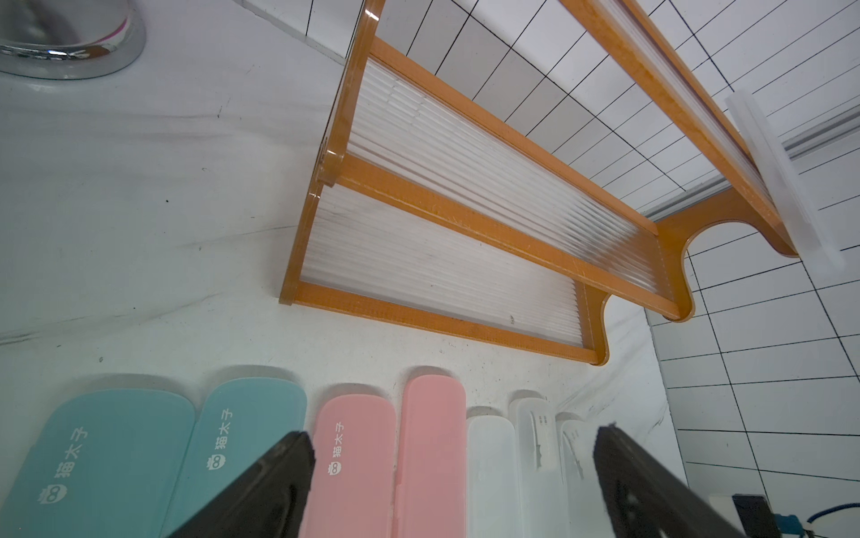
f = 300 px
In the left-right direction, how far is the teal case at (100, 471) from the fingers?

21.6 cm left

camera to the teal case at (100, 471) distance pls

~19.0 cm

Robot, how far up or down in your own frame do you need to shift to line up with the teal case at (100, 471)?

10.4 cm down

